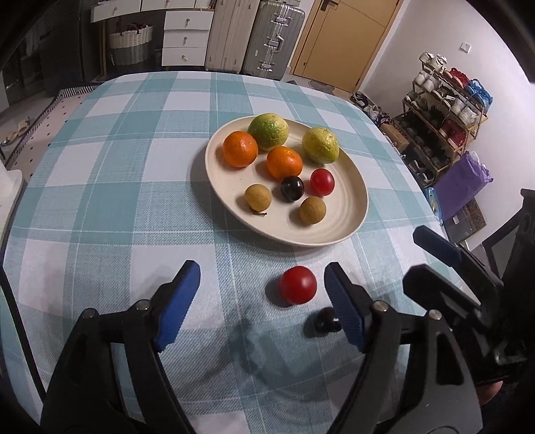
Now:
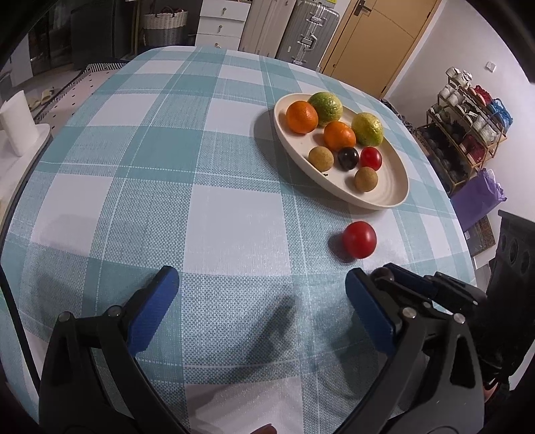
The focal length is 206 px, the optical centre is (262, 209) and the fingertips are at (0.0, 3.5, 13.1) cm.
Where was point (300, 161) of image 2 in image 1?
[230, 207]
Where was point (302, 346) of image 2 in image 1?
[244, 385]
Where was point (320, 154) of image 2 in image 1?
[253, 195]
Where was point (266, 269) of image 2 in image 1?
[199, 322]
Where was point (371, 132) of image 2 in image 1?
[322, 150]
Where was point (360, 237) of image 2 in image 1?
[296, 285]
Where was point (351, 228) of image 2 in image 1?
[285, 275]
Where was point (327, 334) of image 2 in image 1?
[268, 375]
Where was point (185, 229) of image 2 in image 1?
[128, 291]
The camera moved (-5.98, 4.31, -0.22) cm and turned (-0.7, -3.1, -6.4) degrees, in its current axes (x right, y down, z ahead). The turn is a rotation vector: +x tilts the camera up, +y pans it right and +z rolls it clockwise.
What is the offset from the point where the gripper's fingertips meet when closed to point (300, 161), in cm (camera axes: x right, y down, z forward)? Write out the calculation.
In image 1: (230, 207)
Lens distortion: small
With the camera's turn undone = (230, 207) rotated by (0.7, 3.1, 6.4) degrees = (242, 202)
Disparity in x = 242 - 300 = -58 px
Pixels from centre = 242 - 262 = -20 px
Depth = (focal length * move right - pixels from centre * move ahead) / disparity = (206 * (-5.98) - (-20) * (-0.22)) / (-58) = (-1231.88 - 4.4) / (-58) = -1236.28 / (-58) = 21.3 cm
Right of the camera ~ 4.1 cm
Down from the camera ~ -5.1 cm
Offset = (right, down, depth) - fingertips = (4.1, -5.1, 21.3) - (0.0, 3.5, 13.1) = (4.1, -8.6, 8.2) cm
Between the fingers? no
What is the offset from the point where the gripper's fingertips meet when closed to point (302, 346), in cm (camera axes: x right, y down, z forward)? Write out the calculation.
In image 1: (244, 385)
Lens distortion: too large to triangulate
Estimated depth ~ 13.4 cm
Right of the camera ~ 3.2 cm
Down from the camera ~ 10.8 cm
Offset = (right, down, depth) - fingertips = (3.2, 10.8, 13.4) - (0.0, 3.5, 13.1) = (3.2, 7.3, 0.3) cm
Between the fingers? no
